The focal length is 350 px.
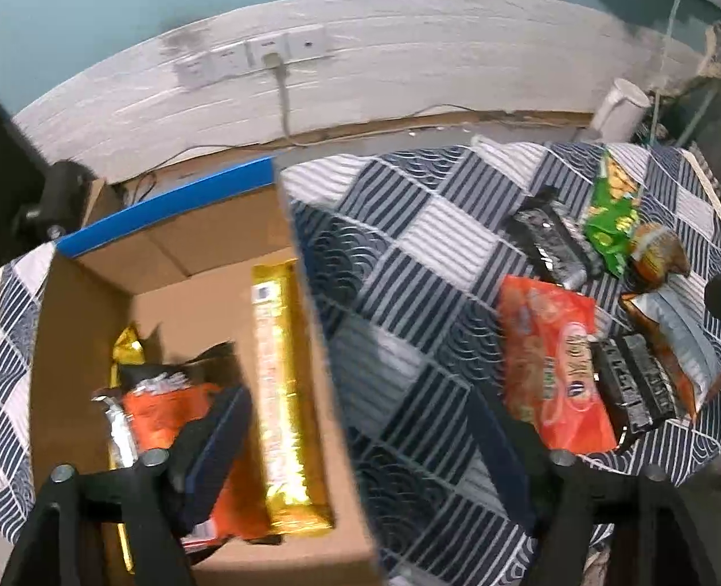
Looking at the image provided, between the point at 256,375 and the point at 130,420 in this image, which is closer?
the point at 130,420

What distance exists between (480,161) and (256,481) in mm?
359

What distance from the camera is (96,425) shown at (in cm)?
22.8

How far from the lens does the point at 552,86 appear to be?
2.532 feet

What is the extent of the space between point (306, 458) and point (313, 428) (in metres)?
0.027

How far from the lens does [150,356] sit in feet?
0.959

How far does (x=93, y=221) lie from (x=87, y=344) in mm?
708

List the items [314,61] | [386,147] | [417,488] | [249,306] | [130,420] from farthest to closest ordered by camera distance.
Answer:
[386,147] → [314,61] → [249,306] → [417,488] → [130,420]

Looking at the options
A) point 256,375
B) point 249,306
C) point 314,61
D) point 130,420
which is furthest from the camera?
point 314,61

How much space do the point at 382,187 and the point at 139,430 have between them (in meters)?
0.292

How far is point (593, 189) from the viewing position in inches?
13.47

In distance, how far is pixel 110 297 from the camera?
0.298 m

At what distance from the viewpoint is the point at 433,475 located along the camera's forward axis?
22.7 cm

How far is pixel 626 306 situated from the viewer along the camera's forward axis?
0.285m

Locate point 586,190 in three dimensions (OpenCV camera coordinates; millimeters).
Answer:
(268, -122, 342)

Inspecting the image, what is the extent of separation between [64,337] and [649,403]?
508mm

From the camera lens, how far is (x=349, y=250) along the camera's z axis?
310 mm

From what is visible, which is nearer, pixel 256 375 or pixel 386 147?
pixel 256 375

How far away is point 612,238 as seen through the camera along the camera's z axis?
285 millimetres

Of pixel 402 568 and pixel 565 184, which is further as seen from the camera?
pixel 565 184

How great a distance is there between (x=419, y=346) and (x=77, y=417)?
29.2 centimetres

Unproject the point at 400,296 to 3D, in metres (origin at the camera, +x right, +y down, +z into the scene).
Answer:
(0.033, 0.003, 0.285)

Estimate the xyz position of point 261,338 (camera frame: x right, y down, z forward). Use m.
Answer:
(-0.074, 0.034, 0.258)
